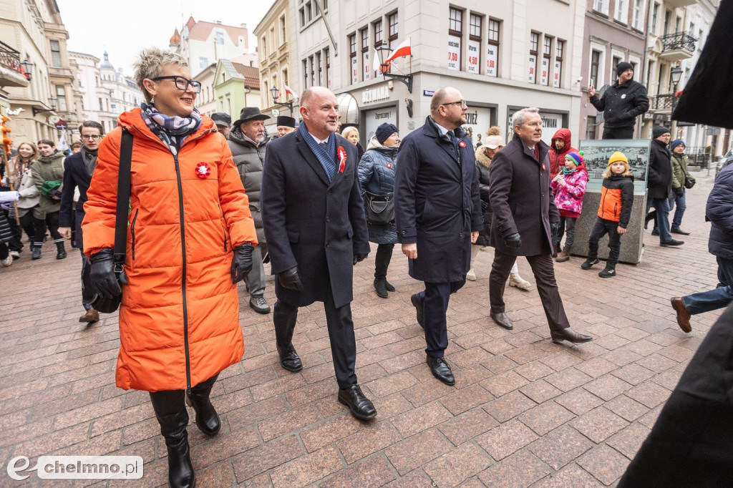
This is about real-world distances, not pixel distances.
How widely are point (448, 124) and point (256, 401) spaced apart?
2576mm

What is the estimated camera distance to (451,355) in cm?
368

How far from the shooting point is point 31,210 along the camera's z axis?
7973 millimetres

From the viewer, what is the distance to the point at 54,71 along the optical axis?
44000mm

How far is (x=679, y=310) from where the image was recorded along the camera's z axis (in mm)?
3988

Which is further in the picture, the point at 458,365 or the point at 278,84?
the point at 278,84

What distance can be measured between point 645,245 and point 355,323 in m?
6.78

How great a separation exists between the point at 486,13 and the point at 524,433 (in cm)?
1770

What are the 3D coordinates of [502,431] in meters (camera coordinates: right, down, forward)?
(0.86, 1.18, 2.65)

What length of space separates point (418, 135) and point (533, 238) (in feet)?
5.07

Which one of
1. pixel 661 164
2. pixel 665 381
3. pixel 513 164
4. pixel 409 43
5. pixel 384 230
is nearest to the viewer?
pixel 665 381

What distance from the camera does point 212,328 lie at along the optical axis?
2217 mm

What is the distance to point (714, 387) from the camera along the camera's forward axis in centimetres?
77

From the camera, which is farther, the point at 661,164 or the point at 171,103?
the point at 661,164

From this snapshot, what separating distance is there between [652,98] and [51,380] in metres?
33.2

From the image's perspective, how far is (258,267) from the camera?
4883 mm

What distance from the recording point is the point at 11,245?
26.2ft

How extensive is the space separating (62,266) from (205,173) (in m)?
6.85

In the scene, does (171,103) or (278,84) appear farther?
(278,84)

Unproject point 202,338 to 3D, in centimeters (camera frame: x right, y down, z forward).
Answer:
(-85, 49, 219)

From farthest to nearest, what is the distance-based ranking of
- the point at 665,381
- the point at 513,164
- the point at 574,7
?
the point at 574,7
the point at 513,164
the point at 665,381

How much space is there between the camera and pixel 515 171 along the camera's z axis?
12.8ft

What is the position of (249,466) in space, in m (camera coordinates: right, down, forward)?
(-0.66, 1.26, 2.38)
